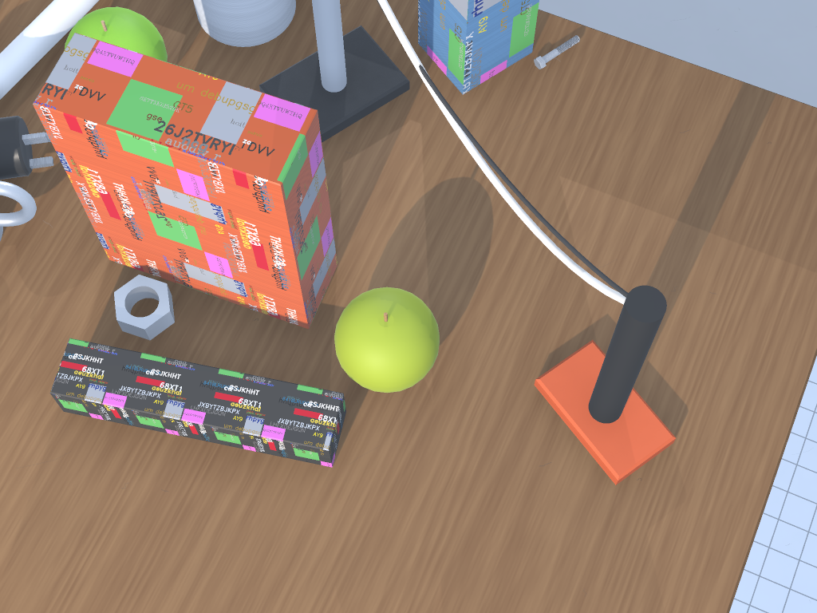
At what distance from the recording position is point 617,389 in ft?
2.694

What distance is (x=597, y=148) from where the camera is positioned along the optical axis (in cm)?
99.0

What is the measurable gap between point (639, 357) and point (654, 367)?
0.147 m

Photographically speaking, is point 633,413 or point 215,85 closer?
point 215,85

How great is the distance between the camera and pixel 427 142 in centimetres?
99.3

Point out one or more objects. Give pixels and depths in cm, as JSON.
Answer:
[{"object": "nut", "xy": [136, 294], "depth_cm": 92.9}, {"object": "bolt", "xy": [555, 52], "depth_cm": 101.9}]

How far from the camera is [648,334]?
740 mm

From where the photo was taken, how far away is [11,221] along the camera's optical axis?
93.9 cm

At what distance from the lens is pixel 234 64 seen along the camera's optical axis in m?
1.025

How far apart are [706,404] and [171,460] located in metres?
0.379

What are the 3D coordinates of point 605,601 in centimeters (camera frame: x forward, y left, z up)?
(84.5, -13.1, -19.6)

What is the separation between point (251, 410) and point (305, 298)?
88 mm

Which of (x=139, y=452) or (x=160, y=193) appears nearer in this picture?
(x=160, y=193)

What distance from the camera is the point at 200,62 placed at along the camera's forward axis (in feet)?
3.366

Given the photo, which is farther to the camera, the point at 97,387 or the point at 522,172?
the point at 522,172

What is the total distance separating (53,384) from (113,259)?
11.9cm

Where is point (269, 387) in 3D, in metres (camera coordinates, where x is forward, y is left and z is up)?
(0.868, 0.095, -0.055)

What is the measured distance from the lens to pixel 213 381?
2.855ft
